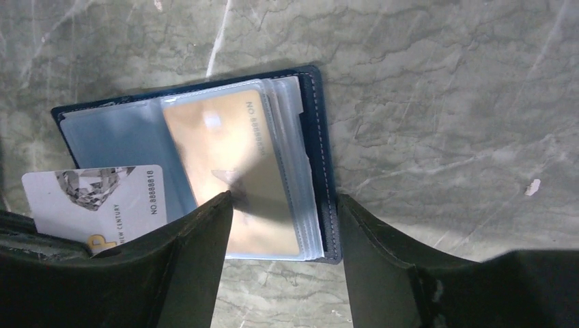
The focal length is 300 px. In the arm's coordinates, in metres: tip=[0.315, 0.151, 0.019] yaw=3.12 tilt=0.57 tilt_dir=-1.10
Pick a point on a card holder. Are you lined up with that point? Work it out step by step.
Card holder: pixel (314, 141)
Going straight down, the gripper lands at: (283, 199)
Offset right in the picture: about 0.013 m
Offset up in the picture: about 0.030 m
Picture right, in the arm's axes = (cos(yaw), sin(yaw)) = (cos(3.12), sin(3.12)) = (-1.000, 0.022)
Picture up, in the arm's axes = (-sin(yaw), cos(yaw)) = (-0.022, -1.000)
Move = offset right * picture right + offset up * picture up = 0.013 * (-1.000, 0.022) + 0.030 * (-0.022, -1.000) = (-0.014, -0.030) m
Goal = tip + move = (0.315, 0.151) + (-0.014, -0.030) = (0.301, 0.121) m
Length of the move = sqrt((-0.014)^2 + (-0.030)^2) = 0.033 m
Lined up (within 0.02 m)? 0.033 >= 0.02, so no
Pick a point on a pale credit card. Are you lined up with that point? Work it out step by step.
Pale credit card: pixel (97, 206)
Going straight down, the gripper lands at: (283, 199)
Offset right in the picture: about -0.080 m
Offset up in the picture: about 0.002 m
Picture right, in the arm's axes = (cos(yaw), sin(yaw)) = (cos(3.12), sin(3.12)) = (-1.000, 0.022)
Picture up, in the arm's axes = (-sin(yaw), cos(yaw)) = (-0.022, -1.000)
Move = offset right * picture right + offset up * picture up = -0.080 * (-1.000, 0.022) + 0.002 * (-0.022, -1.000) = (0.080, -0.004) m
Goal = tip + move = (0.315, 0.151) + (0.080, -0.004) = (0.395, 0.147) m
Length of the move = sqrt(0.080^2 + (-0.004)^2) = 0.080 m
Lined up (within 0.02 m)? 0.080 >= 0.02, so no
